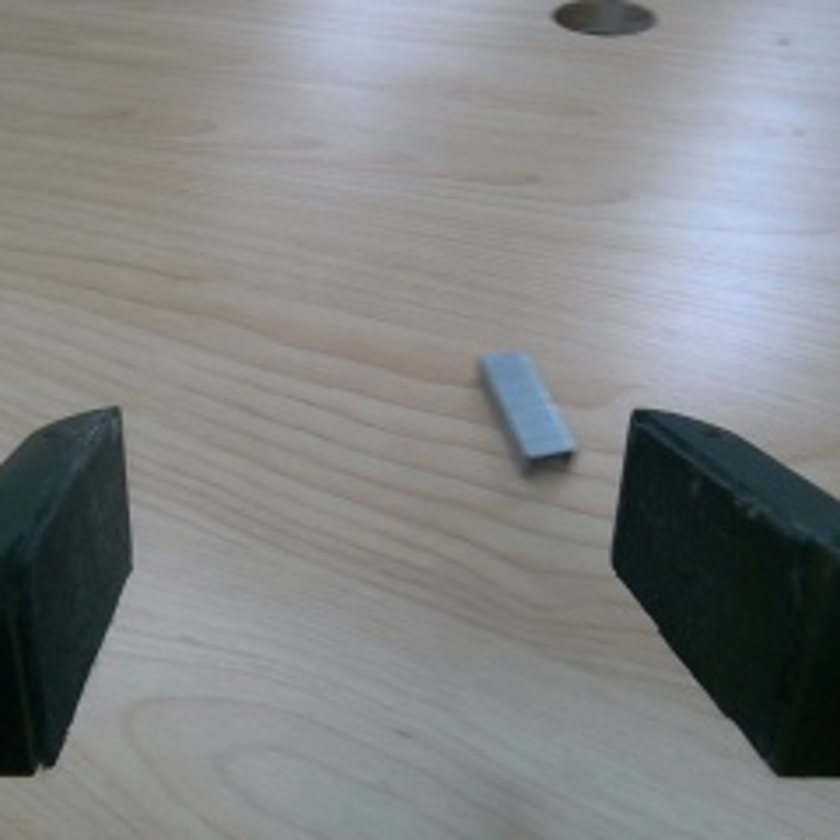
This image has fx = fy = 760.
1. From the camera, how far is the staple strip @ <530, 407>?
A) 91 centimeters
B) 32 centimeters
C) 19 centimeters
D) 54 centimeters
C
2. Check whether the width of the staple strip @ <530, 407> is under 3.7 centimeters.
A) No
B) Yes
B
